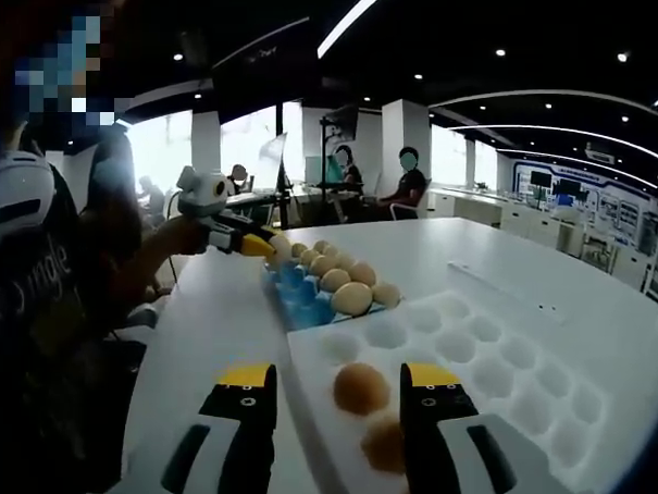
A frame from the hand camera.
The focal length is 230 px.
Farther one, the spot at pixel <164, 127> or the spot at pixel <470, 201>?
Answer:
The spot at pixel <164, 127>.
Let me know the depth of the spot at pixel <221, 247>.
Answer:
31.5cm.
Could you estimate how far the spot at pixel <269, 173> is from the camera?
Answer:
90.3cm.
